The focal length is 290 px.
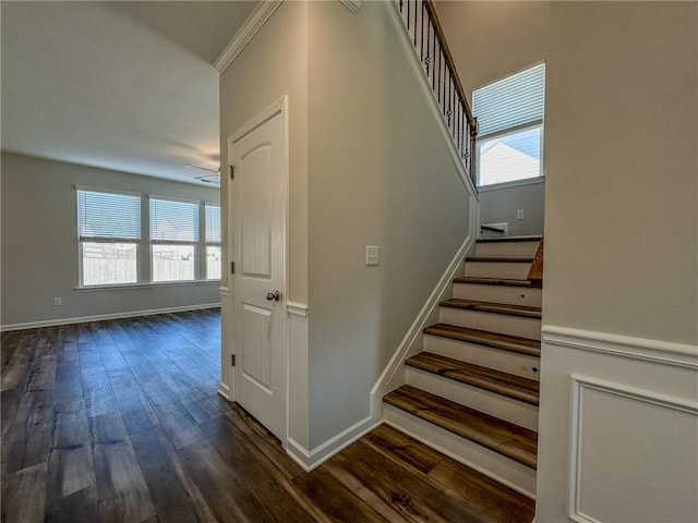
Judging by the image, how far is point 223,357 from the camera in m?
2.47

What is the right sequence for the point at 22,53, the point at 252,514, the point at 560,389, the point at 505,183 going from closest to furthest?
the point at 560,389
the point at 252,514
the point at 22,53
the point at 505,183

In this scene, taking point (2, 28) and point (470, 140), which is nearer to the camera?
point (2, 28)

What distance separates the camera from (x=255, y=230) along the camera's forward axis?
2.01 meters

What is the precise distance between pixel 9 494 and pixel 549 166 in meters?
2.87

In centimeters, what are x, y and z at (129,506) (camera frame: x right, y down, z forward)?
(-103, 114, 136)

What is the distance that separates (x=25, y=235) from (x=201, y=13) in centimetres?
491

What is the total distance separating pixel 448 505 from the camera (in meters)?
1.36

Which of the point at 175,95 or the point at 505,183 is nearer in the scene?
the point at 175,95

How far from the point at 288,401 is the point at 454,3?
216 inches

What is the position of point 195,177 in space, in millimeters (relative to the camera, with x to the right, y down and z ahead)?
(-2948, -1626, 5609)

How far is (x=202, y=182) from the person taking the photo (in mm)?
6156

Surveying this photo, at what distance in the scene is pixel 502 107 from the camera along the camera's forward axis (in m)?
3.83

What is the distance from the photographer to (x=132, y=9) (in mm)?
1854

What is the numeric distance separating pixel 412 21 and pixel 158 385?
3952 mm

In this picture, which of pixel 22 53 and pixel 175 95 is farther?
pixel 175 95

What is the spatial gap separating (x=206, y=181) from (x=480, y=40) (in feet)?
17.0

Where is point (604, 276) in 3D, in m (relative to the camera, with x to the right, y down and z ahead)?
(0.89, 0.05, 1.02)

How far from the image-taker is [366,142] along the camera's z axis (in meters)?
1.85

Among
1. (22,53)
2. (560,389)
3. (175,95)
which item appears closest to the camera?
(560,389)

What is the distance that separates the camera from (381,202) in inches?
76.7

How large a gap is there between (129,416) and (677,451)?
9.62 feet

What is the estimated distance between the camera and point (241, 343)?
86.4 inches
